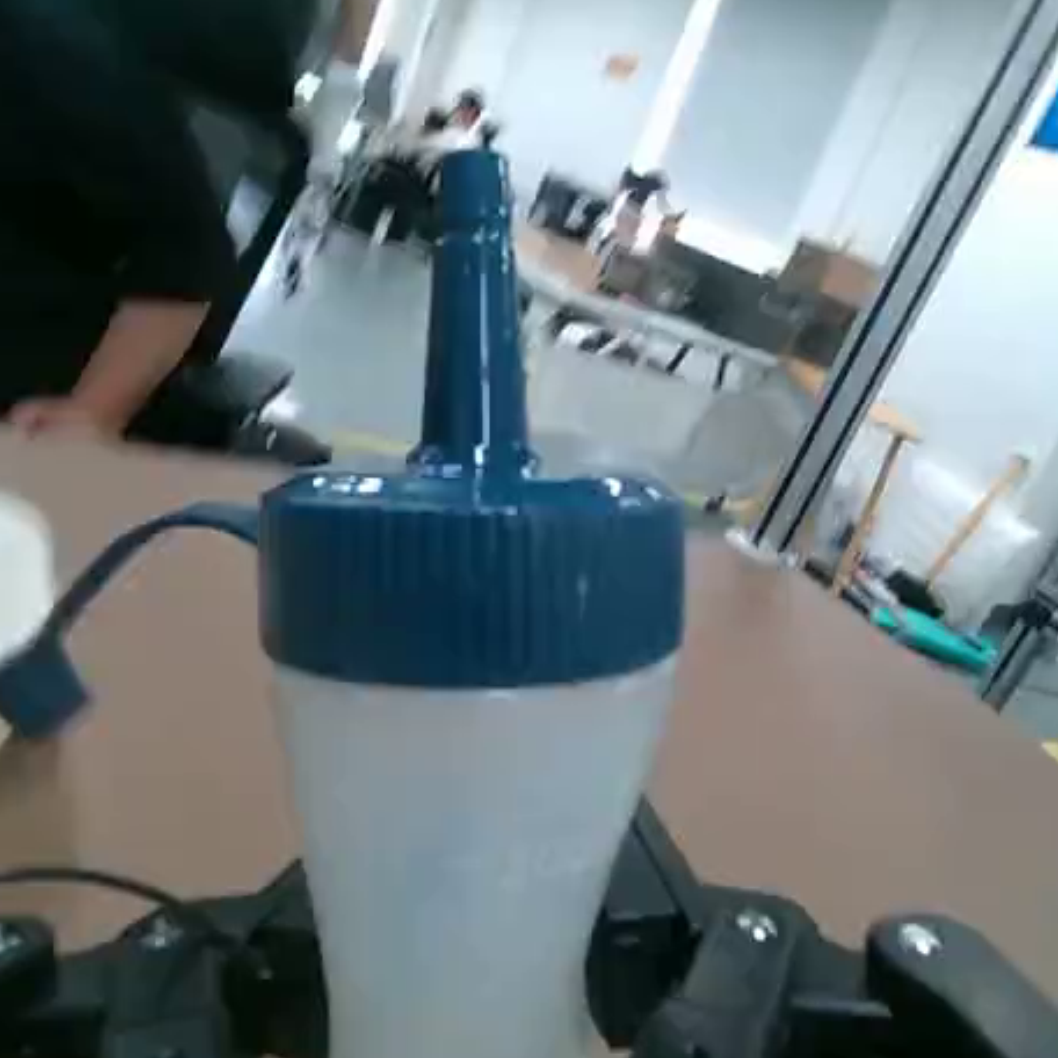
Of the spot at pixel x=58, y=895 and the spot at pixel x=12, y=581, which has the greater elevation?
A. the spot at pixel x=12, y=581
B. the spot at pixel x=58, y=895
A.
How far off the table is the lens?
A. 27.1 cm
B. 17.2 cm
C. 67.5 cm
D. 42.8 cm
A.
